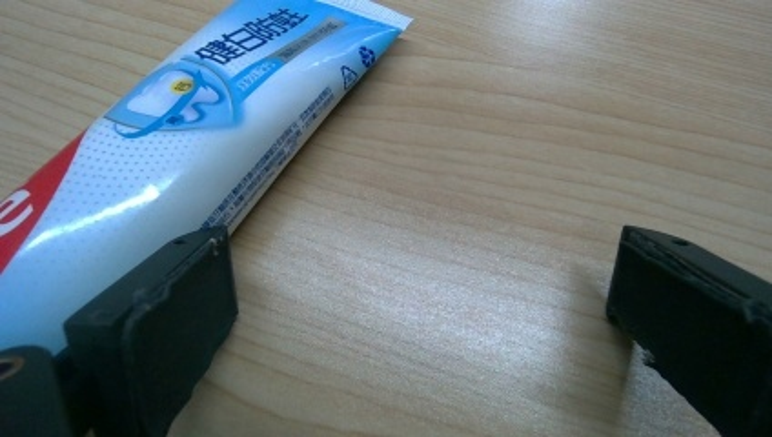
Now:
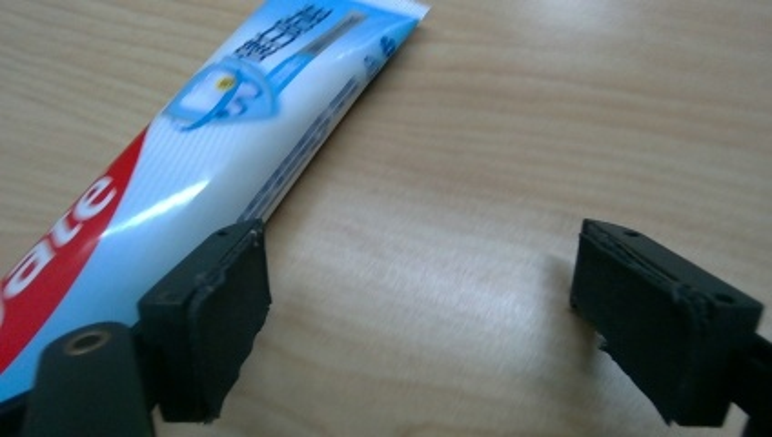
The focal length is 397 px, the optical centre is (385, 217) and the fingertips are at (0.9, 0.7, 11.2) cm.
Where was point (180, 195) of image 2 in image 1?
[120, 208]
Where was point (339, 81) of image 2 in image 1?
[312, 90]
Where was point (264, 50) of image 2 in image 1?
[229, 52]
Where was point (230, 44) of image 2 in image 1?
[191, 44]
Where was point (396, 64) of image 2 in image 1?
[374, 77]
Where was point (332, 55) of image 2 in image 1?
[305, 62]
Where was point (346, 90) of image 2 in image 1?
[320, 101]
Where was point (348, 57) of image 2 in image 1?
[324, 65]
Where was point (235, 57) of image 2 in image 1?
[196, 58]
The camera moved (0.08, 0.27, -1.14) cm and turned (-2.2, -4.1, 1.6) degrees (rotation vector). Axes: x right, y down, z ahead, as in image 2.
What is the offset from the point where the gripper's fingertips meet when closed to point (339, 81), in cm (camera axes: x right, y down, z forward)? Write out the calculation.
Match in image 1: (312, 90)
Lens distortion: small
Without the rotation = (312, 90) rotated by (2.2, 4.1, -1.6) degrees = (337, 76)
Disparity in y = 76 − 81 = -5 px, too small to triangulate
Depth by eye ≈ 12.0 cm
Right of the camera = (x − centre x) × depth / focal length = (339 − 385) × 12.0 / 397 = -1.4 cm
Down from the camera = (y − centre y) × depth / focal length = (81 − 217) × 12.0 / 397 = -4.1 cm
Offset = (right, down, depth) − fingertips = (-1.4, -4.1, 12.0) − (0.9, 0.7, 11.2) = (-2.3, -4.8, 0.8) cm
Is that point where the fingertips would close? no
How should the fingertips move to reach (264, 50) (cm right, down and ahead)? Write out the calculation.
Match in image 1: (229, 52)
Lens distortion: small
Without the rotation = (229, 52) rotated by (2.2, 4.1, -1.6) degrees = (254, 42)
Disparity in x = 254 − 264 = -10 px
Pixels from centre = 254 − 385 = -131 px
Depth = (focal length × move right − pixels from centre × move ahead) / disparity = (397 × 0.08 − (-131) × (-1.14)) / (-10) = (31.76 − 149.34) / (-10) = -117.58 / (-10) = 11.8 cm
Right of the camera = (x − centre x) × depth / focal length = (264 − 385) × 11.8 / 397 = -3.6 cm
Down from the camera = (y − centre y) × depth / focal length = (50 − 217) × 11.8 / 397 = -5.0 cm
Offset = (right, down, depth) − fingertips = (-3.6, -5.0, 11.8) − (0.9, 0.7, 11.2) = (-4.5, -5.7, 0.6) cm
Is that point where the fingertips would close? no
